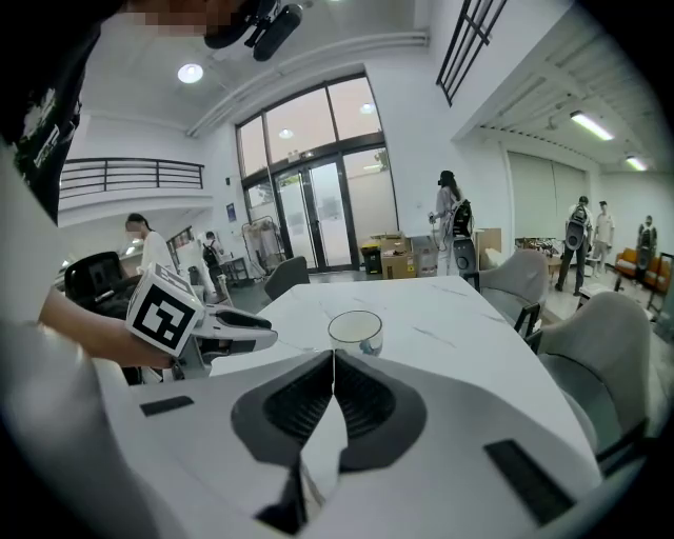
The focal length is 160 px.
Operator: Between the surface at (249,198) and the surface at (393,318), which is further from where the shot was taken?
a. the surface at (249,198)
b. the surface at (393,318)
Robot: a.
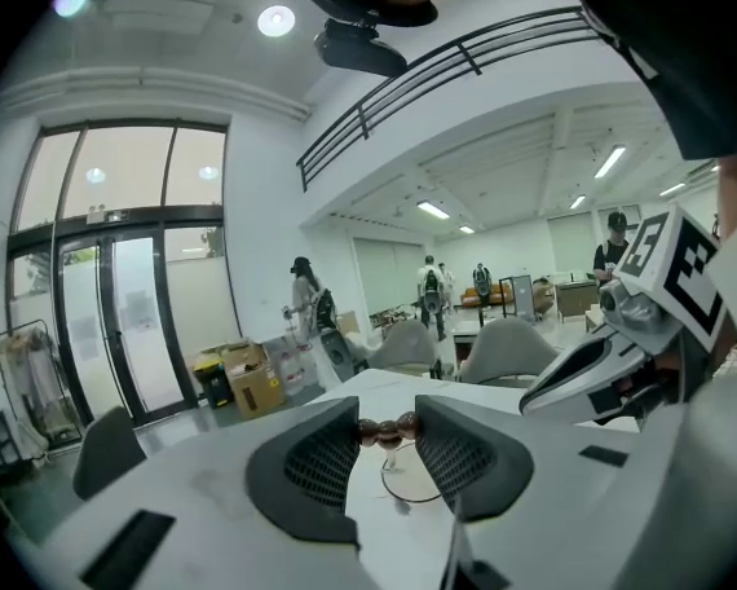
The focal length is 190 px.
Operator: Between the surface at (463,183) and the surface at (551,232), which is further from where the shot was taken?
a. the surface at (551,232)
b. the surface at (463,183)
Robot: a.
